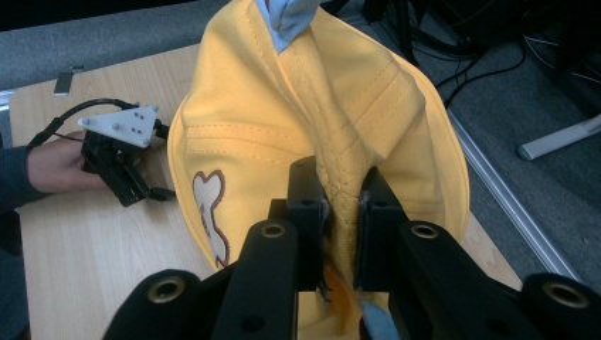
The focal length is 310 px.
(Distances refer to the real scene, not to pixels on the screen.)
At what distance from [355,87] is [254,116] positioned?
0.044 m

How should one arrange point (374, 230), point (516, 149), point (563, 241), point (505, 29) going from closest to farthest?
point (374, 230) → point (563, 241) → point (516, 149) → point (505, 29)

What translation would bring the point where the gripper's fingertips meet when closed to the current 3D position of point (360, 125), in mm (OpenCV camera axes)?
(16, -25, 13)

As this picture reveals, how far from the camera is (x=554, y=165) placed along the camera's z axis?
1.290 metres

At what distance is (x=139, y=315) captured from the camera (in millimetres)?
52

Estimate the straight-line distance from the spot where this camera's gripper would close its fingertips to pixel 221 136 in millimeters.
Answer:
47

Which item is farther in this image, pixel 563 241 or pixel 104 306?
pixel 563 241

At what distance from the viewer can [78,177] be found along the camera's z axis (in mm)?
382

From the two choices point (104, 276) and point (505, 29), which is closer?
point (104, 276)

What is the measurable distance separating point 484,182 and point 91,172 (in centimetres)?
130.0

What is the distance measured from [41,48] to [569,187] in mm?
2269

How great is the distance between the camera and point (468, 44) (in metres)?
1.513

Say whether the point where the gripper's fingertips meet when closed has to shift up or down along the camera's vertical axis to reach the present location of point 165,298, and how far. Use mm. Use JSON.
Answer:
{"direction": "down", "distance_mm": 17}

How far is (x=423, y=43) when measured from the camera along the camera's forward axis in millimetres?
1520

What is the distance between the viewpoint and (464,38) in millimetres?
1527

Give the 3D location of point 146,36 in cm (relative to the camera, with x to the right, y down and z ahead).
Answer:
(-69.0, -60.2, 137.8)

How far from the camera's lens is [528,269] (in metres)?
1.084

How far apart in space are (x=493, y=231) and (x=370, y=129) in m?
1.246

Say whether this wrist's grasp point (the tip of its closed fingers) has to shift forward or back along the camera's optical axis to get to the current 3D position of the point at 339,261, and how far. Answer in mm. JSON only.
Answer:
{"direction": "back", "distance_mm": 23}

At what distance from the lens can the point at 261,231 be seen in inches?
2.90

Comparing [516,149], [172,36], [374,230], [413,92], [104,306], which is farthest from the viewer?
[172,36]

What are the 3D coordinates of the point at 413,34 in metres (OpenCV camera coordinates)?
(0.556, -0.664, 1.506)

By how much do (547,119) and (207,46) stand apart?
172.3 centimetres

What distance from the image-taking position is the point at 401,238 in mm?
72

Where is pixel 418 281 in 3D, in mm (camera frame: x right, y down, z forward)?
(24, 23, 62)

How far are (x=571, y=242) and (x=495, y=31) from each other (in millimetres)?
1012

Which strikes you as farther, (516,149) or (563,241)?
(516,149)
